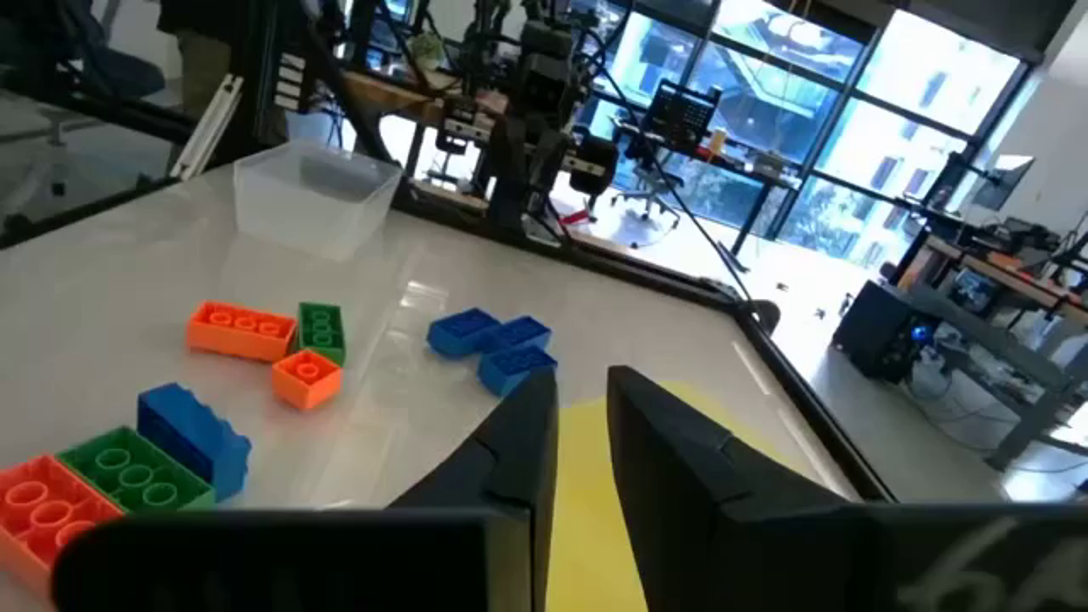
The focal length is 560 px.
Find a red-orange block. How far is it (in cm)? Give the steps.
Position in the image: (232, 330)
Edge pixels: (236, 354), (245, 307)
Span in pixels = √((245 - 236)² + (354 - 307)²) = 48 px
Actual span ≈ 3.4 cm
Distance from the camera = focal length · actual span / span in pixels = 560 · 3.4 / 48 = 39.7 cm
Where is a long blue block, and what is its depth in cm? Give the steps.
Position in the image: (198, 439)
Edge pixels: (144, 393), (244, 480)
Span in pixels = √((244 - 144)² + (480 - 393)²) = 133 px
Actual span ≈ 6.9 cm
Distance from the camera = focal length · actual span / span in pixels = 560 · 6.9 / 133 = 29.1 cm
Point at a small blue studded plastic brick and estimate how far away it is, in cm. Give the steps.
Position in the image: (459, 332)
Edge pixels: (430, 345), (496, 322)
Span in pixels = √((496 - 430)² + (345 - 322)²) = 70 px
Actual span ≈ 6.4 cm
Distance from the camera = focal length · actual span / span in pixels = 560 · 6.4 / 70 = 51.2 cm
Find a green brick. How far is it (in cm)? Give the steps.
Position in the image: (119, 461)
Edge pixels: (118, 503), (158, 448)
Span in pixels = √((158 - 118)² + (503 - 448)²) = 68 px
Actual span ≈ 3.0 cm
Distance from the camera = focal length · actual span / span in pixels = 560 · 3.0 / 68 = 24.7 cm
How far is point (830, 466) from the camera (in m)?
0.521
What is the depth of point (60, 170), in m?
2.267
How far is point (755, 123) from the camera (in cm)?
439.2
